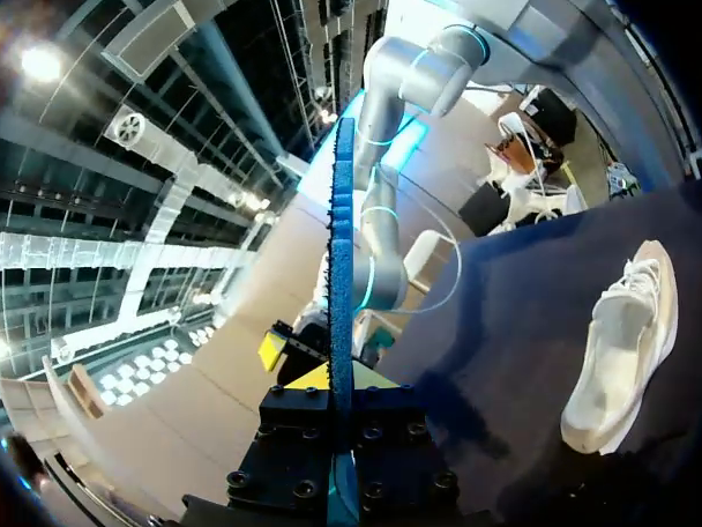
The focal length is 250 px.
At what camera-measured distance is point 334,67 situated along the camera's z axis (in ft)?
16.542

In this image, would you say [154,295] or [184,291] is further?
[184,291]

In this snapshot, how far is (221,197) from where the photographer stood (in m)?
4.901

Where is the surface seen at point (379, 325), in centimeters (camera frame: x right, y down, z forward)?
(27.3, 59.0, 227.9)

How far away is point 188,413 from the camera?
1.403m

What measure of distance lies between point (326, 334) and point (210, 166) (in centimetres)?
507.4

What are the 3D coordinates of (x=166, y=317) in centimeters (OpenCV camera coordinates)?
(-485.5, 139.6, 500.3)

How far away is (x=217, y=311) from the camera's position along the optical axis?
6.562m

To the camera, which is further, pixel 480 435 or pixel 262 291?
pixel 262 291

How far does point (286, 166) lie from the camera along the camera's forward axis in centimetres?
614.5

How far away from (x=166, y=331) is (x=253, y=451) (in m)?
7.455

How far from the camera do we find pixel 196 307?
6132 mm

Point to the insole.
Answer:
(342, 252)

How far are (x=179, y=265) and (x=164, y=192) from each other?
182.3 centimetres

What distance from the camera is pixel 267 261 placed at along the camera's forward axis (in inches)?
98.05

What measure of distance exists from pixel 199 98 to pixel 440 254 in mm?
4970

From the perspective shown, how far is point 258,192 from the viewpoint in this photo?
638.8 cm

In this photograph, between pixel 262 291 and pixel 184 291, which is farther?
pixel 184 291
